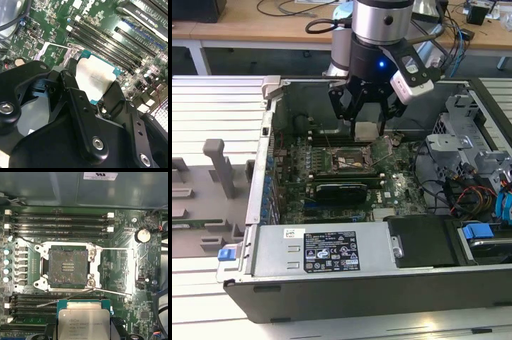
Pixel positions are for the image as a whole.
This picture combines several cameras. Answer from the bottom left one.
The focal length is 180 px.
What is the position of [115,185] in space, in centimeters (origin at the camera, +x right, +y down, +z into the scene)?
(3.2, -7.4, 18.9)

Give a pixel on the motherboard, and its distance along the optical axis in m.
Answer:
[128,234], 0.283 m

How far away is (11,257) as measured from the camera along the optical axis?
26.9 centimetres

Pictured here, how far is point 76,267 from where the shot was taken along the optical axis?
0.900ft

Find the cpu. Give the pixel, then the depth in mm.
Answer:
[83, 328], 144 mm

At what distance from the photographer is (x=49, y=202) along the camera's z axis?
260mm

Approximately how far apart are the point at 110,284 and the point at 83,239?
82 mm

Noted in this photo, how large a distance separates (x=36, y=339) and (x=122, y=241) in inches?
8.35

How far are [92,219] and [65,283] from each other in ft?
0.349

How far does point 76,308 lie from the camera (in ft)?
0.483

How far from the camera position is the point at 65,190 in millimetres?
206

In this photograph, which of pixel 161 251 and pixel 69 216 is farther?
pixel 161 251

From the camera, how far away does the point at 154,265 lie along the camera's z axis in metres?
0.288

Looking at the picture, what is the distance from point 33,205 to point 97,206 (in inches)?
3.88

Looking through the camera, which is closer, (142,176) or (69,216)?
(142,176)

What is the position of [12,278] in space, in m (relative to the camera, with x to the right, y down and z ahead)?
(-0.110, 0.034, 0.271)

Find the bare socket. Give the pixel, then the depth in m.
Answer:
(67, 267), 0.274 m

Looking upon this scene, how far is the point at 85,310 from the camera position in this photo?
0.146 metres

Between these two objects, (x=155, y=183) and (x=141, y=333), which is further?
(x=141, y=333)

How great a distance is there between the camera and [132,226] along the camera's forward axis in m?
0.283
